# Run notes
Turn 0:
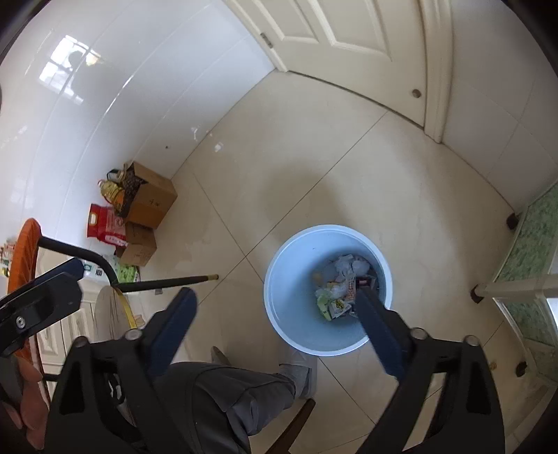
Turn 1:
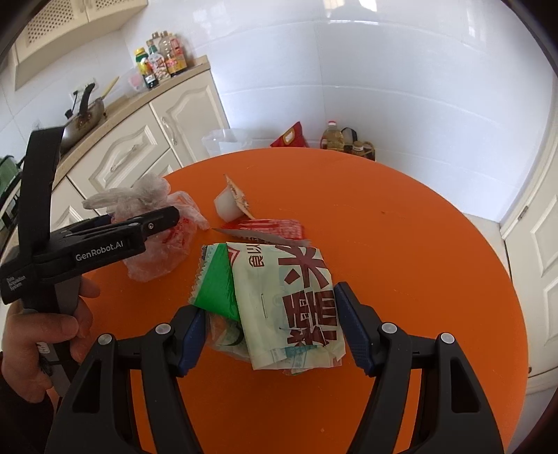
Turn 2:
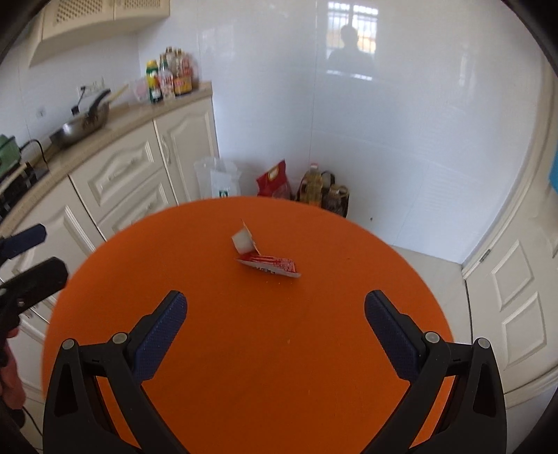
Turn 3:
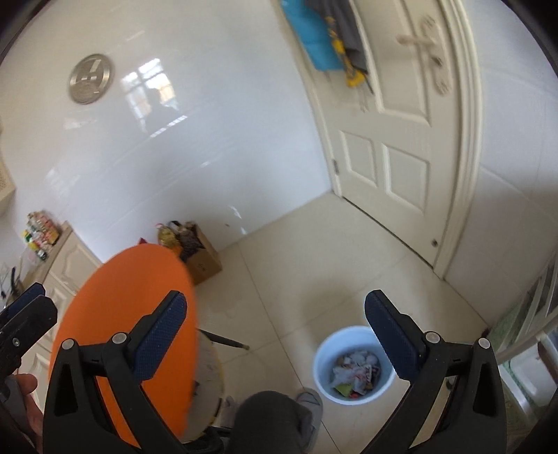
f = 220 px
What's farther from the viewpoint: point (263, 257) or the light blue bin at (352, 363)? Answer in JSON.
{"estimate": "point (263, 257)"}
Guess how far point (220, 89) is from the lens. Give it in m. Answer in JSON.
{"estimate_m": 0.925}
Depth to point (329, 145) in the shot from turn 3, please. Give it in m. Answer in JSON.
{"estimate_m": 1.236}
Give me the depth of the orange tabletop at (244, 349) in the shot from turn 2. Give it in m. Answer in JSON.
{"estimate_m": 0.188}
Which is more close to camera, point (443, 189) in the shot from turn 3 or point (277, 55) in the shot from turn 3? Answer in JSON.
{"estimate": "point (443, 189) in the shot from turn 3"}
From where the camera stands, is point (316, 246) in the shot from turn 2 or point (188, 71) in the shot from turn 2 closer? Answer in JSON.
{"estimate": "point (316, 246) in the shot from turn 2"}
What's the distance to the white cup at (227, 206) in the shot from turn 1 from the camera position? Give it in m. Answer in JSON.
{"estimate_m": 0.180}
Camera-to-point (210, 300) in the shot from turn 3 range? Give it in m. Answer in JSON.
{"estimate_m": 1.169}
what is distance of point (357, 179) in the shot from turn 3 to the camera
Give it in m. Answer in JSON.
{"estimate_m": 1.159}
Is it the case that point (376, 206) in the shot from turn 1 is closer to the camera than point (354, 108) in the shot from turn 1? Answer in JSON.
{"estimate": true}
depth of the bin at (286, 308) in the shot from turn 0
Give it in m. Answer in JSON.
{"estimate_m": 0.512}
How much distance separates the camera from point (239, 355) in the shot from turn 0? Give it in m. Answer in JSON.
{"estimate_m": 0.709}
